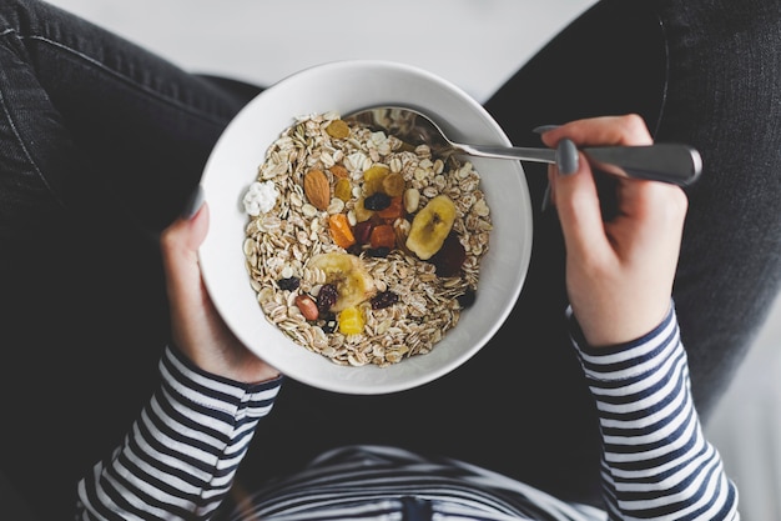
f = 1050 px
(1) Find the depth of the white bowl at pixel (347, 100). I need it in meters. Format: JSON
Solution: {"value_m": 0.543}
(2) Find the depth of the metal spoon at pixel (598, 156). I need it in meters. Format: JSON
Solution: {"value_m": 0.485}
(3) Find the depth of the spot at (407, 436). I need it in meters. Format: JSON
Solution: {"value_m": 0.690}
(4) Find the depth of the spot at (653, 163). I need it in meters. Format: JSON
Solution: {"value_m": 0.460}
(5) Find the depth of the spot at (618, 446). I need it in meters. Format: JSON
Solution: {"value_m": 0.563}
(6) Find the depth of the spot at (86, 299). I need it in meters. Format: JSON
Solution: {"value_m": 0.627}
